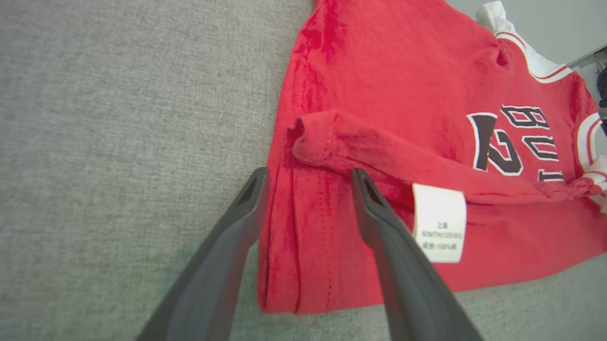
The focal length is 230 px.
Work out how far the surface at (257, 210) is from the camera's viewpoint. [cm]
Somewhere near 8.2 cm.
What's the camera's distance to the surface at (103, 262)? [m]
The depth is 0.077 m.
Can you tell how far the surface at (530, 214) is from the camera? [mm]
Around 149 mm.
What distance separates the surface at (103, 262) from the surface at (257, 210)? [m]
Approximately 0.055 m.
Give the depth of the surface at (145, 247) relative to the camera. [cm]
That's 8.2 cm.
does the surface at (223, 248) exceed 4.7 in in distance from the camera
No.
